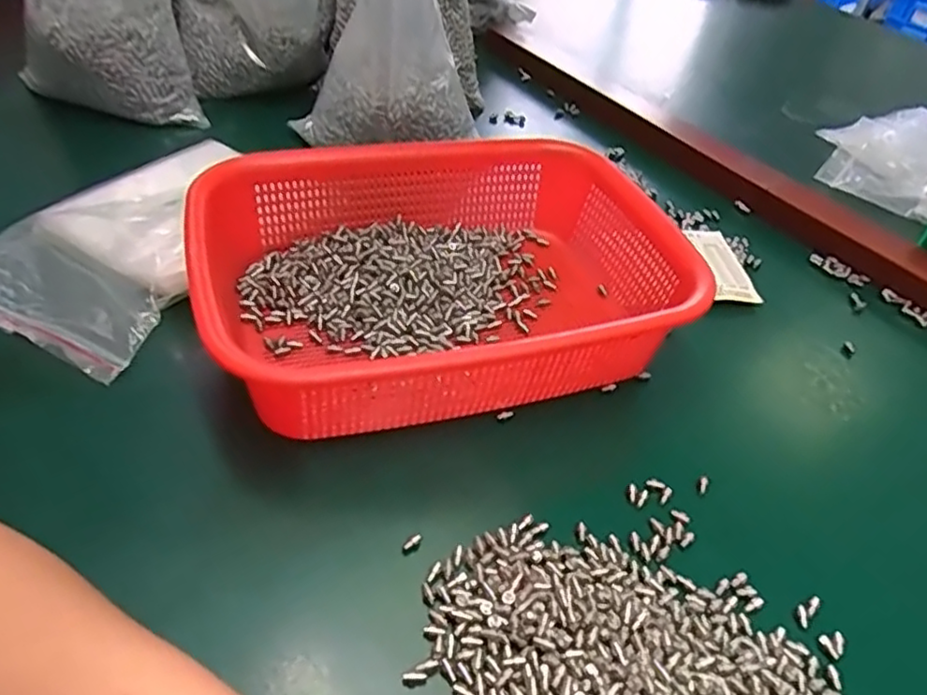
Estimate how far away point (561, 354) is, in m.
0.380
